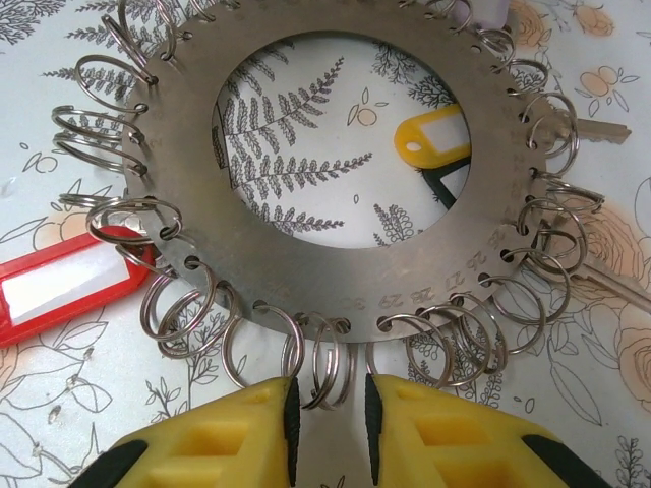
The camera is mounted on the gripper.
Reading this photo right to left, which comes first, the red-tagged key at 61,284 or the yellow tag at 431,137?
the yellow tag
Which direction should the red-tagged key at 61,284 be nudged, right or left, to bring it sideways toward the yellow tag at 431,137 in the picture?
right
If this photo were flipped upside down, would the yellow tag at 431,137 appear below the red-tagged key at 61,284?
yes
